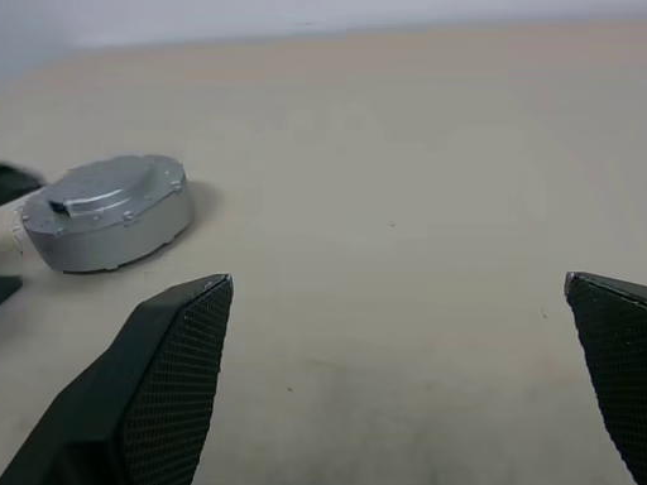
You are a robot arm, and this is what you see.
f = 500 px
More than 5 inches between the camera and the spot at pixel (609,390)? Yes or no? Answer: No.
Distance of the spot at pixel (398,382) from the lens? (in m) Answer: Roughly 0.17 meters from the viewpoint.
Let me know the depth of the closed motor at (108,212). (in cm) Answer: I'd estimate 25 centimeters.
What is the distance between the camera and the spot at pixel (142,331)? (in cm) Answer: Somewhere near 7 centimeters.
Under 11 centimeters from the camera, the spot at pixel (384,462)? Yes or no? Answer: No.
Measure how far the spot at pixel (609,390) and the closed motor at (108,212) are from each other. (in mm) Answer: About 234 millimeters.
